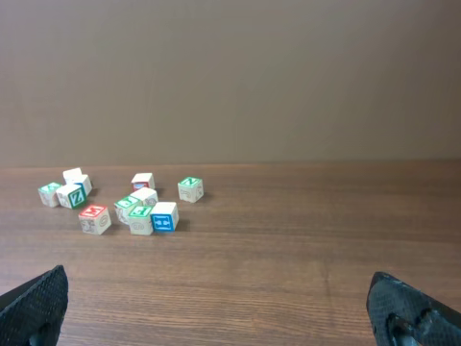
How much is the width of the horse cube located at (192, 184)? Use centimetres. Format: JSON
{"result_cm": 3.9}
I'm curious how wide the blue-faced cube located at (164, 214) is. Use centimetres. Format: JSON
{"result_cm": 3.6}
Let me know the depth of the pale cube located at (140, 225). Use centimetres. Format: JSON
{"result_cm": 43.1}
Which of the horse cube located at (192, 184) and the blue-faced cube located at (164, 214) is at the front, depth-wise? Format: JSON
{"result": "blue-faced cube"}
